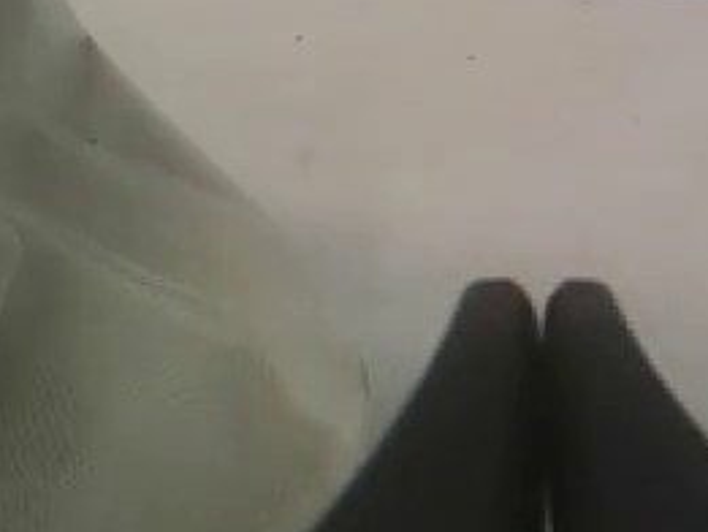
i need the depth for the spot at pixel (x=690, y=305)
Approximately 48.6 centimetres.
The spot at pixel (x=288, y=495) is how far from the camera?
Approximately 38.0 centimetres.
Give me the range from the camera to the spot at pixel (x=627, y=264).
Approximately 50.6 centimetres.
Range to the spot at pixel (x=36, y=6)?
Approximately 37.5 centimetres.
